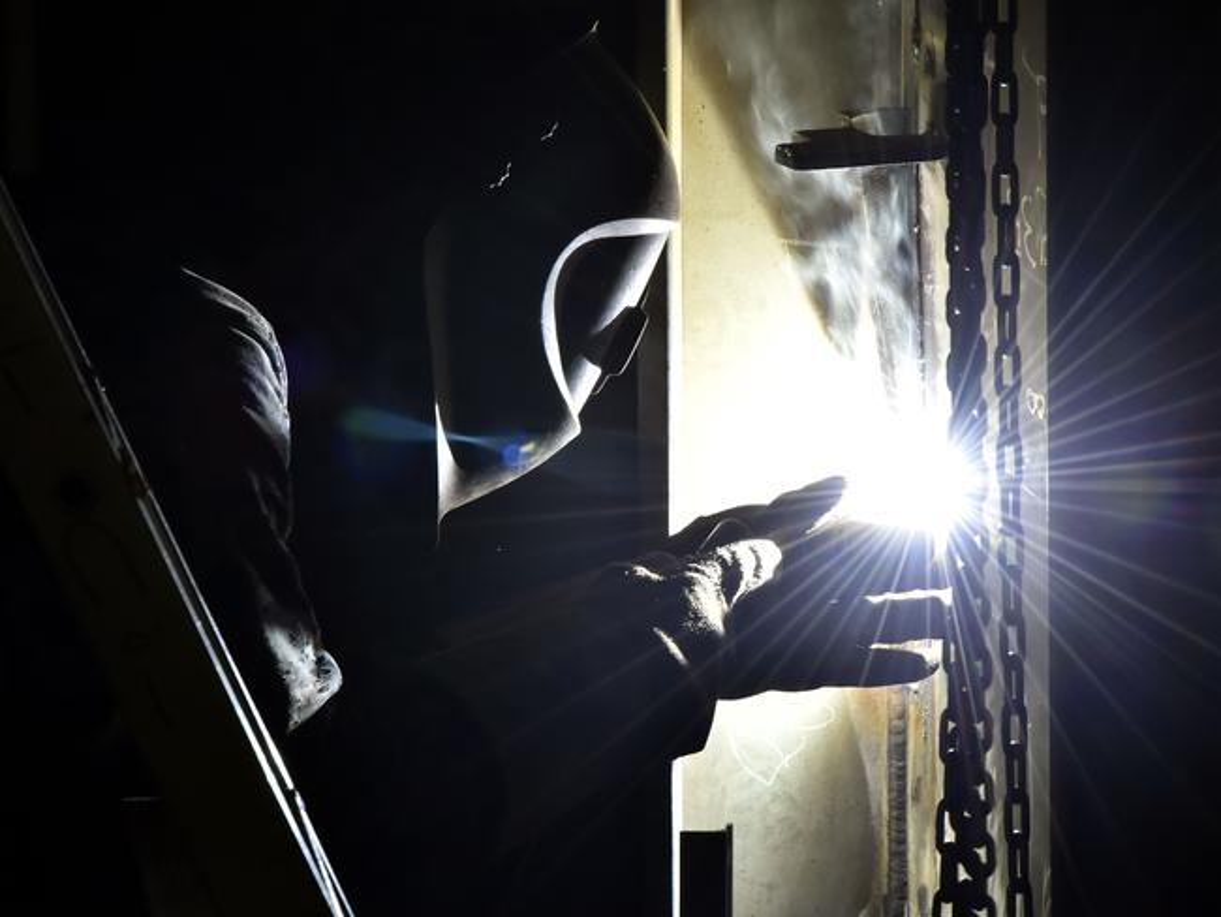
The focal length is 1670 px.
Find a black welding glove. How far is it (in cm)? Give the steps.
Position in the image: (793, 596)
Opposite edges: (628, 589), (943, 607)
Size in pixels = √((943 - 628)² + (607 - 589)²) = 316 px
Real size ≈ 20.3 cm
Depth = focal length × real size / size in pixels = 1670 × 20.3 / 316 = 107.3 cm
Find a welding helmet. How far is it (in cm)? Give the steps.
Position in the image: (541, 265)
Opposite edges: (474, 498), (594, 32)
Size in pixels = √((594 - 474)² + (498 - 32)²) = 481 px
Real size ≈ 30.5 cm
Depth = focal length × real size / size in pixels = 1670 × 30.5 / 481 = 105.9 cm
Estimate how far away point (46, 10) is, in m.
0.979
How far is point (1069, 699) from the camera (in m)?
0.888
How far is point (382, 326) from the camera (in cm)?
100.4
